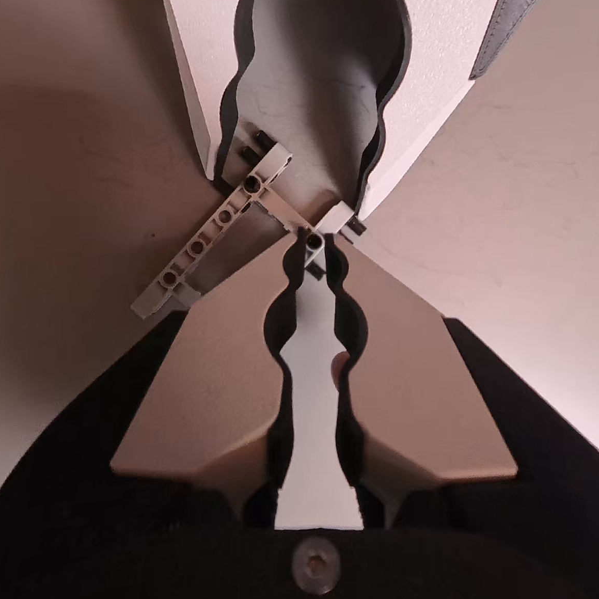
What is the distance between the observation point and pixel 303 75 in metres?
0.159

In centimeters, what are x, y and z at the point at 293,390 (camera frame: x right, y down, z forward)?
(-0.2, 3.6, 17.5)

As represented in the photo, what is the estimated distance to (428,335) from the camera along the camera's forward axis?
0.089 metres

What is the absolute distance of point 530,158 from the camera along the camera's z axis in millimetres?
164

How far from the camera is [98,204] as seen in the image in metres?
0.167

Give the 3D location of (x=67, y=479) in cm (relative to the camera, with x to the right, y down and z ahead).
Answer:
(-3.4, 2.6, 6.6)

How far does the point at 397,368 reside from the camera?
0.082m

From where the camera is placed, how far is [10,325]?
0.174m

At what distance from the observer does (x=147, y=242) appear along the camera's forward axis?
0.170 meters

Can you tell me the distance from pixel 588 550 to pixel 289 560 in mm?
39

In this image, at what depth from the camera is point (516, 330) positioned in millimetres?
175

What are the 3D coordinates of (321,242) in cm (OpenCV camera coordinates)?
(1.0, -2.4, 16.3)

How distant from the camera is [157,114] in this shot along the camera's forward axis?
0.531 ft
